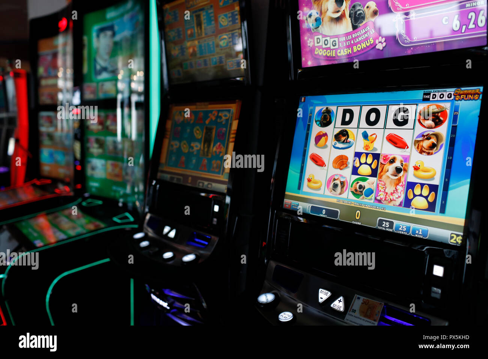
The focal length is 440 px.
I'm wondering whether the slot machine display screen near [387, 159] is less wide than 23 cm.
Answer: nope
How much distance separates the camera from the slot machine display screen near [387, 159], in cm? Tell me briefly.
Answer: 110.8 cm or so.
